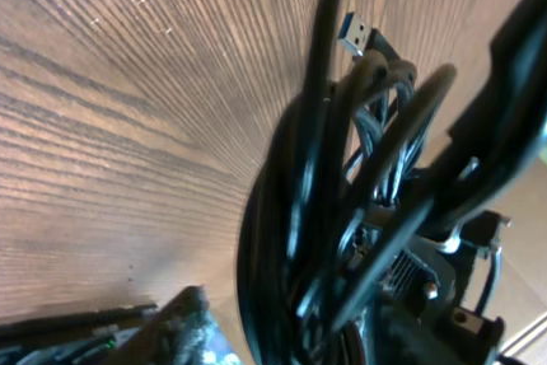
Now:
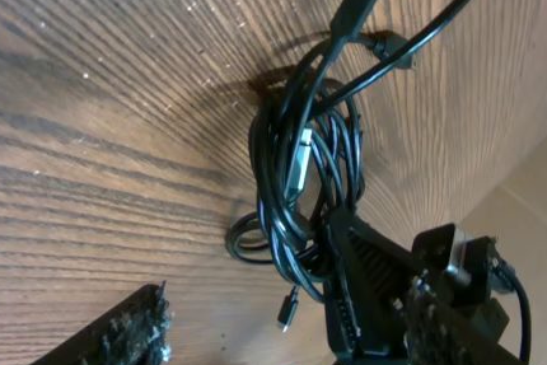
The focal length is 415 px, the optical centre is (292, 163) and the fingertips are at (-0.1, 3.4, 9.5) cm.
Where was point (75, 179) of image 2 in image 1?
out of view
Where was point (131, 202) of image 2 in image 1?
[43, 118]
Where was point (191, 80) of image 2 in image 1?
out of view
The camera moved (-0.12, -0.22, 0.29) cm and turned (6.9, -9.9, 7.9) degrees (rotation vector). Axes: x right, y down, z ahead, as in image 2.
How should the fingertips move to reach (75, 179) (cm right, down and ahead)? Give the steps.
In image 1: out of view, so can't triangulate
Depth ≈ 16.0 cm
Right of the camera = (x - centre x) × depth / focal length = (75 - 292) × 16.0 / 415 = -8.4 cm
Down from the camera = (y - centre y) × depth / focal length = (179 - 163) × 16.0 / 415 = 0.6 cm
From the fingertips = (right, down, depth) - fingertips = (-8.4, 0.6, 16.0) - (-0.1, 3.4, 9.5) = (-8.3, -2.8, 6.5) cm
Would the fingertips close on that exact spot? no
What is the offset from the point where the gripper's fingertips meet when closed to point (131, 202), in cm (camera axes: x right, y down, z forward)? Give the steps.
In image 1: (43, 118)
Lens distortion: small
Corrected for the turn = (43, 118) rotated by (-6.9, 9.9, -7.9) degrees = (132, 197)
Parallax in y = 197 - 202 = -5 px, too small to triangulate
Depth ≈ 18.9 cm
Right of the camera = (x - centre x) × depth / focal length = (131 - 292) × 18.9 / 415 = -7.3 cm
Down from the camera = (y - centre y) × depth / focal length = (202 - 163) × 18.9 / 415 = 1.8 cm
From the fingertips = (right, down, depth) - fingertips = (-7.3, 1.8, 18.9) - (-0.1, 3.4, 9.5) = (-7.2, -1.6, 9.4) cm
Would the fingertips close on that exact spot? no
